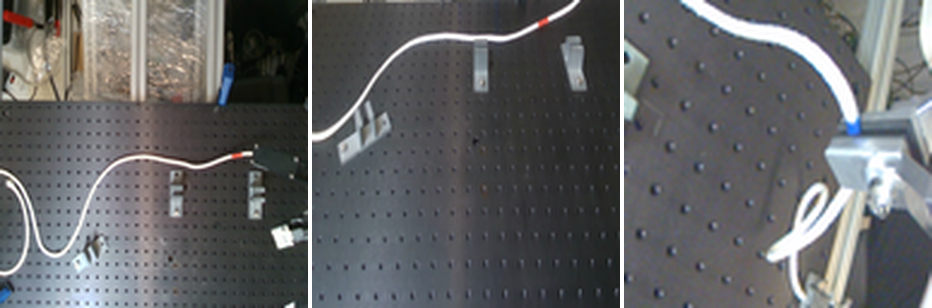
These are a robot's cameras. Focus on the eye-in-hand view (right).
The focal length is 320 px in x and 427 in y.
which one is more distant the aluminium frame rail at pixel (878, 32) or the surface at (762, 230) The aluminium frame rail at pixel (878, 32)
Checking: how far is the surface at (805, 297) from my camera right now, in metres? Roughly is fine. 0.29 m
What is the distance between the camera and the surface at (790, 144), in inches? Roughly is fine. 11 in
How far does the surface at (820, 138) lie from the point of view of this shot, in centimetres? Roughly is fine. 31 cm
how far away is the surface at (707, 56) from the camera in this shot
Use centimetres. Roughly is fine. 23 cm
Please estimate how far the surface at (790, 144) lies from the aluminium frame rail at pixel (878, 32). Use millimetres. 212 mm
